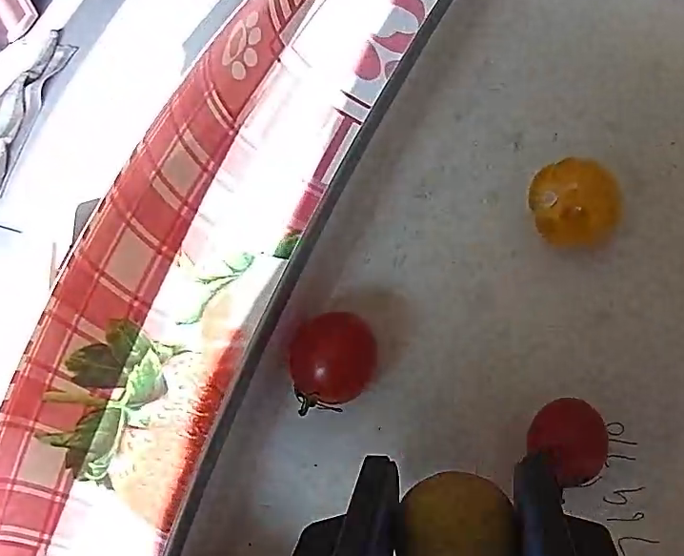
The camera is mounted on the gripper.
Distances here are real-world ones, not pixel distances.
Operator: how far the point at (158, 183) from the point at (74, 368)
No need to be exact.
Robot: 2 in
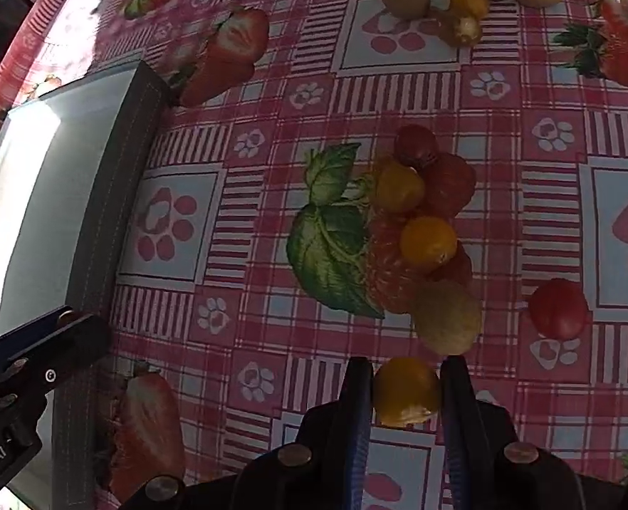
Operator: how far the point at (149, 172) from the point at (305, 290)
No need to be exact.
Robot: 5 in
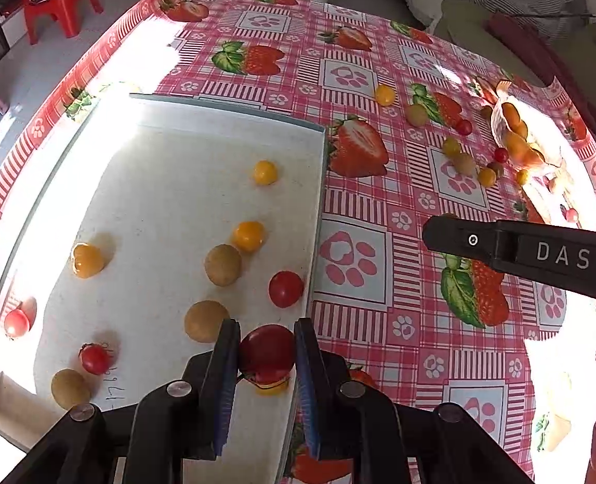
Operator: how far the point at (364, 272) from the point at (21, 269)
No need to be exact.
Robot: 10 in
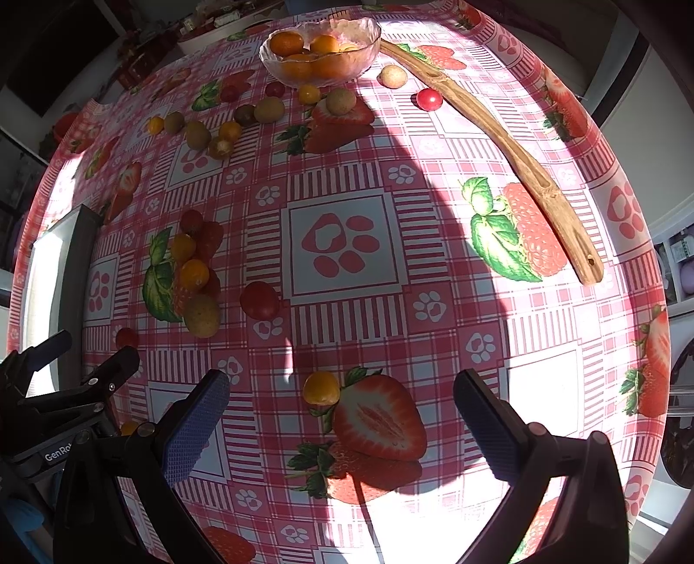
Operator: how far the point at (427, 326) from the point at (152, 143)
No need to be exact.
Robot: 14 in
